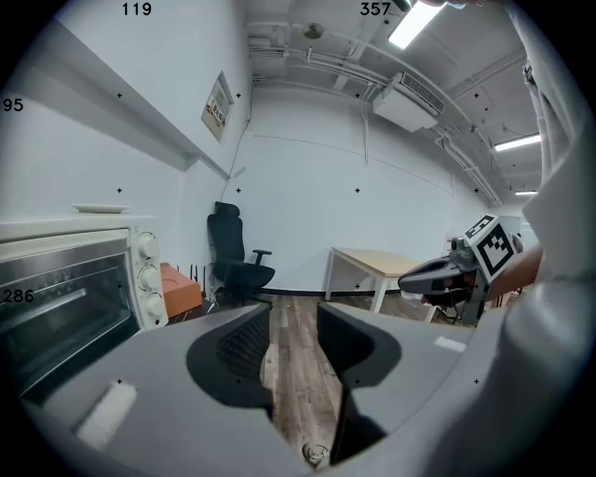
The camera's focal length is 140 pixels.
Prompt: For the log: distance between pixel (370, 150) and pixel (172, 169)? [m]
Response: 2.42 m

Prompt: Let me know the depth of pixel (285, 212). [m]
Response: 1.74 m

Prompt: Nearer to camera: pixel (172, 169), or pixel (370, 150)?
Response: pixel (172, 169)

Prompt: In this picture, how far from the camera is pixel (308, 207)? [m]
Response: 1.76 m

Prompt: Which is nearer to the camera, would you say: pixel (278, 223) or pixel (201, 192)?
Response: pixel (201, 192)

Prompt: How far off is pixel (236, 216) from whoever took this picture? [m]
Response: 1.57 m

